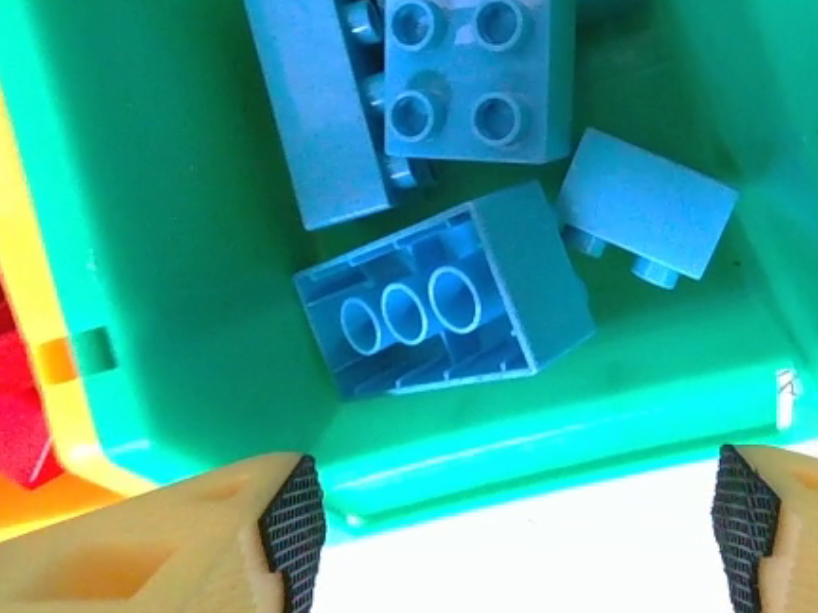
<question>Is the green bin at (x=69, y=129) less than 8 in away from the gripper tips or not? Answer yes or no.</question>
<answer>Yes</answer>
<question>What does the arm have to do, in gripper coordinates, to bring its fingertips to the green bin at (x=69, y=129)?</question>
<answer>2.7 in to the left, 1.3 in up, 1.5 in forward</answer>
